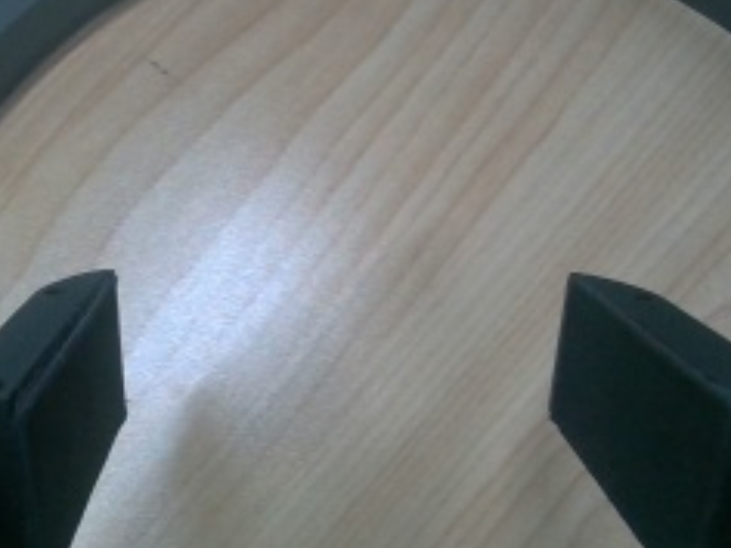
[request] Compute the depth of the point at <314, 215> in camera coordinates.
(A) 24.0 cm
(B) 61.3 cm
(C) 15.0 cm
(D) 38.4 cm
[reply] (C)
[request] depth from camera for the point at <484, 246>
(A) 15.2 cm
(B) 7.4 cm
[reply] (A)
[request] Could you estimate how far the point at <88, 202> is from the camera?
(A) 14.6 cm
(B) 8.7 cm
[reply] (A)
[request] Tell me: the point at <23, 143> or the point at <645, 478>, which is nearer the camera?
(A) the point at <23, 143>
(B) the point at <645, 478>
[reply] (B)
[request] How far away does the point at <475, 208> sit from the point where this was shot?
(A) 148.0 cm
(B) 69.7 cm
(C) 15.5 cm
(D) 32.8 cm
[reply] (C)
[request] Would you say the point at <577, 416> lies more than 20 cm from where the camera is?
(A) No
(B) Yes
[reply] (A)
[request] How far is the point at <475, 208> from the point at <577, 416>?
(A) 6.4 cm
(B) 3.3 cm
[reply] (A)
